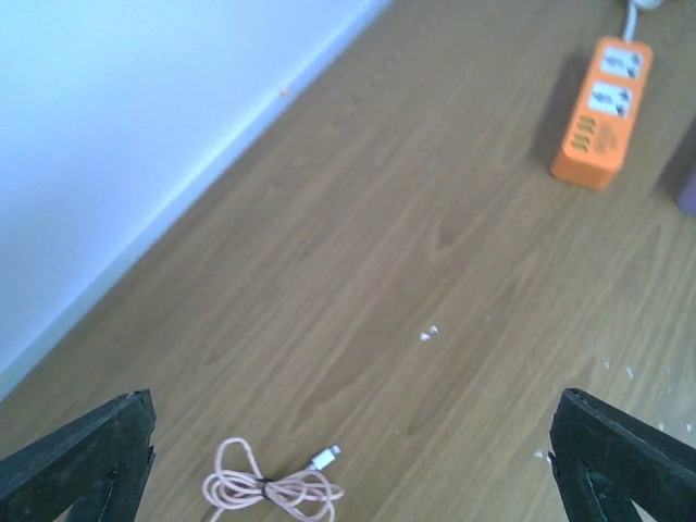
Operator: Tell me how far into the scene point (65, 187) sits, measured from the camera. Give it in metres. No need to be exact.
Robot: ~0.33 m
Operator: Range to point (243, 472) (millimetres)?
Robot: ~306 mm
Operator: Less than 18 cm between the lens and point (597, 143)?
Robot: No
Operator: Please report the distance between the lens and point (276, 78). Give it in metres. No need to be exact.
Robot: ~0.46 m
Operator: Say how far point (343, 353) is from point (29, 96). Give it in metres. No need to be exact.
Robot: ~0.28 m
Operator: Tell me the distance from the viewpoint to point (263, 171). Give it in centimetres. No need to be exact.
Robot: ~43 cm
